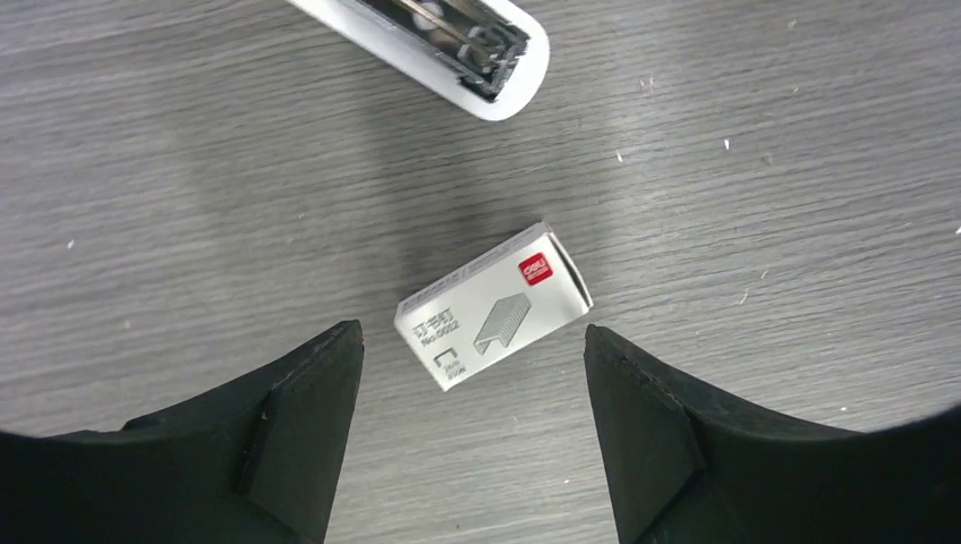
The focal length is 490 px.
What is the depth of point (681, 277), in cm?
17.0
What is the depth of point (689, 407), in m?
0.08
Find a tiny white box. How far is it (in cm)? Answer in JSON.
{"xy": [511, 295], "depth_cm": 15.0}
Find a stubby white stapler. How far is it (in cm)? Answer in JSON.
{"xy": [468, 45], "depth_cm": 12.0}
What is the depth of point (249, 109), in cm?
14.1
